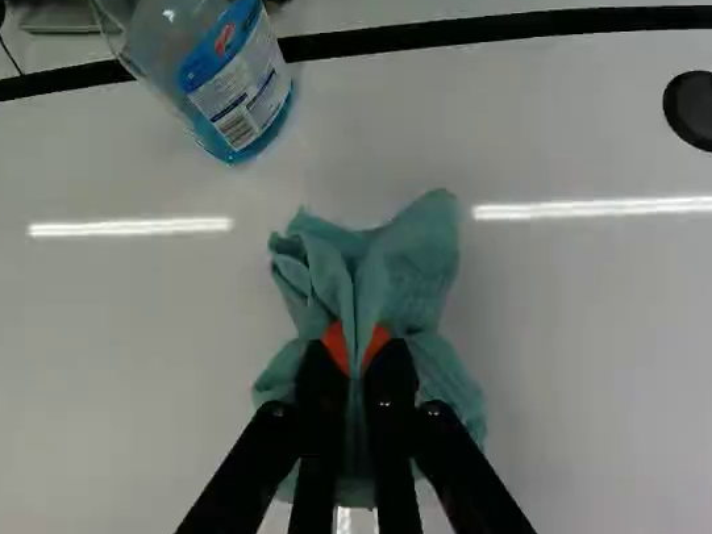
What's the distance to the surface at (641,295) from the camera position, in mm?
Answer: 271
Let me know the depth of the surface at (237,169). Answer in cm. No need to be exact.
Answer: 32
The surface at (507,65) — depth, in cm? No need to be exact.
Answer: 32
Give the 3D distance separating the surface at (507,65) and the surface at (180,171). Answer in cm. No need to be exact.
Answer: 35
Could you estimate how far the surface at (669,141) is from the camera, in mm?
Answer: 297
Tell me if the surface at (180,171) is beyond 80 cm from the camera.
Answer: no
